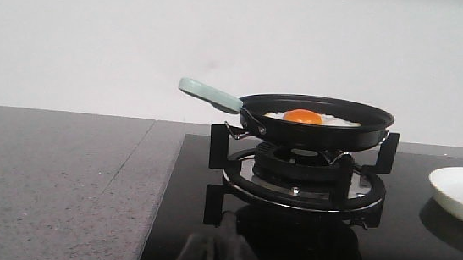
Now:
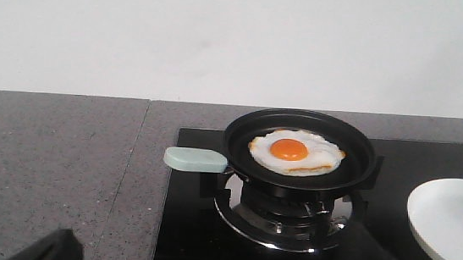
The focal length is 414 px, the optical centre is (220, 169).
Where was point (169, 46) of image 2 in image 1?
[178, 65]
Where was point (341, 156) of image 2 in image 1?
[356, 124]
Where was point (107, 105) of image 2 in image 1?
[112, 120]
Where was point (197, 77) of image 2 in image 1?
hidden
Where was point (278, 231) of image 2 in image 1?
[295, 194]
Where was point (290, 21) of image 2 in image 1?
[294, 44]
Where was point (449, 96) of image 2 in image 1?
[450, 124]
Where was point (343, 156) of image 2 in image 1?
[357, 124]
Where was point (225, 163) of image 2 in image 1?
[241, 102]
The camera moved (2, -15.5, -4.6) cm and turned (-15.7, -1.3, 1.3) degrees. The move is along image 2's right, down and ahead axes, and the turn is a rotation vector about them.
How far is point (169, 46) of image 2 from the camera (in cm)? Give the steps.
In image 1: (178, 65)
Lens distortion: small
With the camera's turn undone = (178, 65) rotated by (15.7, 1.3, -1.3) degrees = (179, -67)
Disparity in y = -67 - 46 = -113 px
Pixels from centre = -67 - 169 = -236 px
Depth = (focal length * move down - pixels from centre * move ahead) / disparity = (414 * (-15.5) - (-236) * (-4.6)) / (-113) = (-6417 - 1085.6) / (-113) = -7502.6 / (-113) = 66.4 cm
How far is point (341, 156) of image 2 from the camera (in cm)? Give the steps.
In image 1: (356, 124)
Lens distortion: small
With the camera's turn undone = (356, 124) rotated by (15.7, 1.3, -1.3) degrees = (374, -2)
Disparity in y = -2 - 156 = -158 px
Pixels from centre = -2 - 169 = -171 px
Depth = (focal length * move down - pixels from centre * move ahead) / disparity = (414 * (-15.5) - (-171) * (-4.6)) / (-158) = (-6417 - 786.6) / (-158) = -7203.6 / (-158) = 45.6 cm
